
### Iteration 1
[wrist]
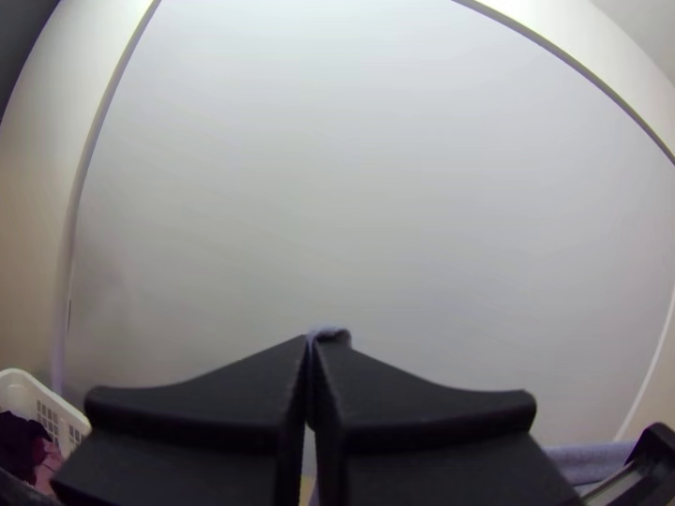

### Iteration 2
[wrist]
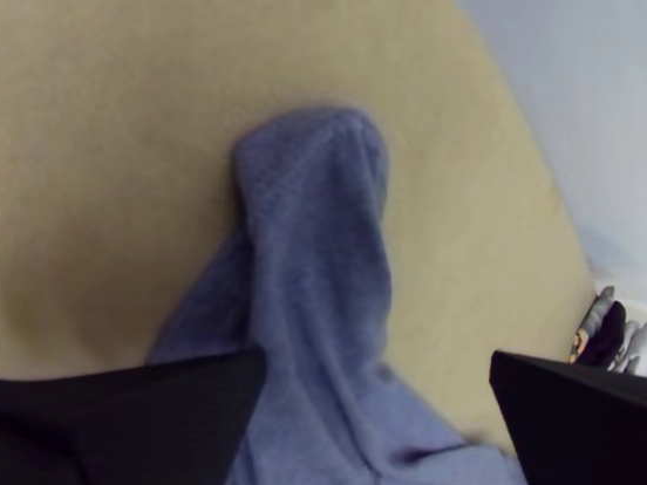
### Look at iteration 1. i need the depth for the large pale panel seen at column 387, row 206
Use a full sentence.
In camera coordinates, the large pale panel seen at column 387, row 206 has a depth of 0.658 m.

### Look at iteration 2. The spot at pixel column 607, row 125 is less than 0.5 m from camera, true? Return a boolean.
true


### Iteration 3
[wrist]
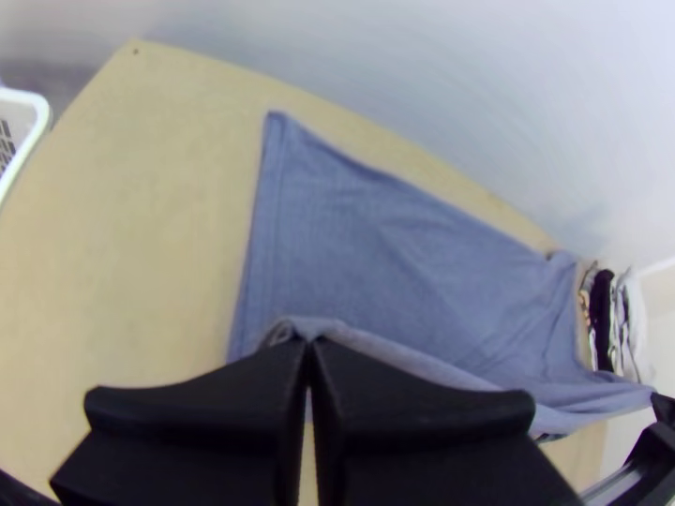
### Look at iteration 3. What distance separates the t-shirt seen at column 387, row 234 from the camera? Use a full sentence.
Relative to the camera, the t-shirt seen at column 387, row 234 sits at a depth of 0.350 m.


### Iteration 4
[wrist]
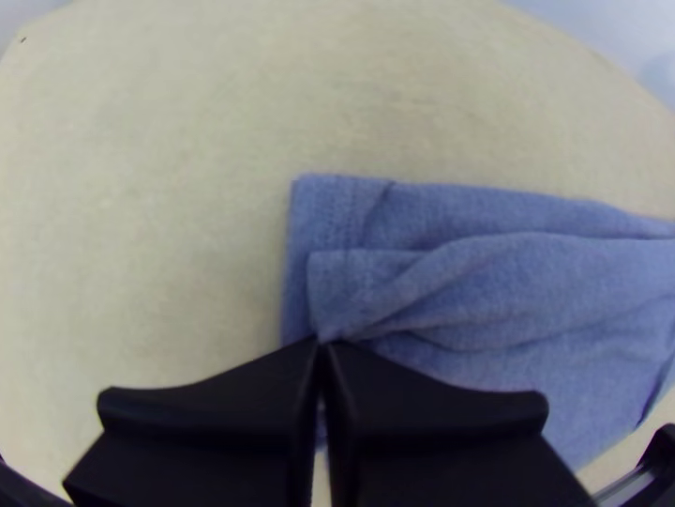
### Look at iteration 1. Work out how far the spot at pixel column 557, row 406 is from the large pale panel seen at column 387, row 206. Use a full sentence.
The vector from the spot at pixel column 557, row 406 to the large pale panel seen at column 387, row 206 has a length of 0.755 m.

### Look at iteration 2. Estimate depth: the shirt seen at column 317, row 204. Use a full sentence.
The camera sees the shirt seen at column 317, row 204 at a depth of 0.128 m.

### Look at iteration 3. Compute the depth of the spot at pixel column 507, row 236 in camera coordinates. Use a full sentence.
The estimated depth of the spot at pixel column 507, row 236 from the camera is 0.466 m.

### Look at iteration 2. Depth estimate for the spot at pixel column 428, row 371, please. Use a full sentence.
From the look of it, the spot at pixel column 428, row 371 is 0.234 m from the camera.

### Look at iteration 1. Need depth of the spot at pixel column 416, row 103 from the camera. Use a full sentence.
From the look of it, the spot at pixel column 416, row 103 is 0.639 m from the camera.

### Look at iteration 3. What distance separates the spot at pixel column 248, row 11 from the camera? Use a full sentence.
The depth of the spot at pixel column 248, row 11 is 0.334 m.

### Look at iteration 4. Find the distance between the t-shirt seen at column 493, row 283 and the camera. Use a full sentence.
The camera is separated from the t-shirt seen at column 493, row 283 by 0.124 m.

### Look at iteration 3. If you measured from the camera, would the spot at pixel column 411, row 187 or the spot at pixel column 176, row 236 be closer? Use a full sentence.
Of the spot at pixel column 411, row 187 and the spot at pixel column 176, row 236, the shallower in depth is the spot at pixel column 176, row 236.

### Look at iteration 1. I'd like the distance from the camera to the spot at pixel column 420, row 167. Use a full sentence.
The camera's distance to the spot at pixel column 420, row 167 comes out to 0.652 m.

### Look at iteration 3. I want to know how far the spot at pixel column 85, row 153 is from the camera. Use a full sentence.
Seen from the camera, the spot at pixel column 85, row 153 lies at a depth of 0.228 m.

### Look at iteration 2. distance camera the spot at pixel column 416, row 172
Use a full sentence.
From where the picture was taken, the spot at pixel column 416, row 172 is about 0.185 m away.

